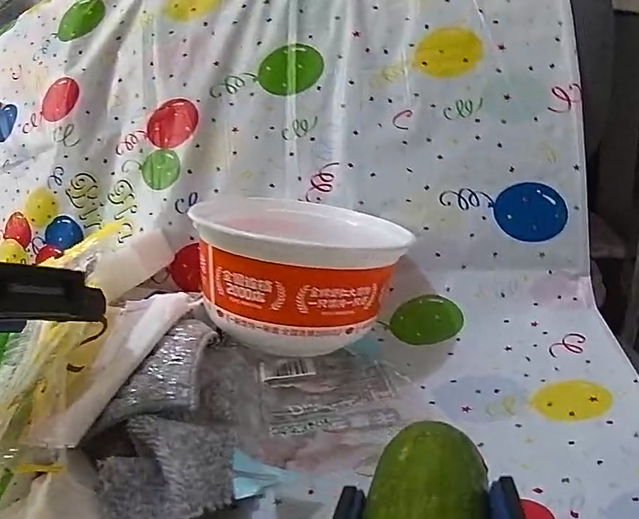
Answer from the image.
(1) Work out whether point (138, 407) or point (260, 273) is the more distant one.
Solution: Point (260, 273).
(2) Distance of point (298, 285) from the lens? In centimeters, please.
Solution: About 26.3 cm.
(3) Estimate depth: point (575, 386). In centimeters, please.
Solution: About 24.6 cm.
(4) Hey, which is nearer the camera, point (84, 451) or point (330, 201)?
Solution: Point (84, 451).
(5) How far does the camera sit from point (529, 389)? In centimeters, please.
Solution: About 25.6 cm.
